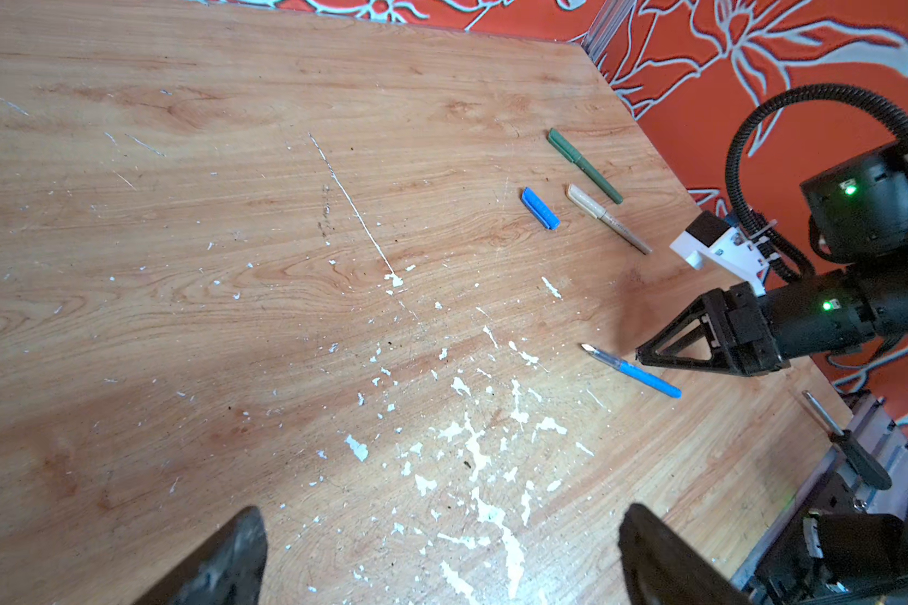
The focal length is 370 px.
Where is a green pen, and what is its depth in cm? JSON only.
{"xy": [584, 165], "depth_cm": 51.9}
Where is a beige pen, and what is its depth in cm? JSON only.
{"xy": [608, 218], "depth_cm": 48.2}
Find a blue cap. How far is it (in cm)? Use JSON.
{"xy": [540, 209], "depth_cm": 43.8}
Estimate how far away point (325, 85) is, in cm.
41.6
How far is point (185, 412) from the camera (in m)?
0.24
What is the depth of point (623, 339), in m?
0.41
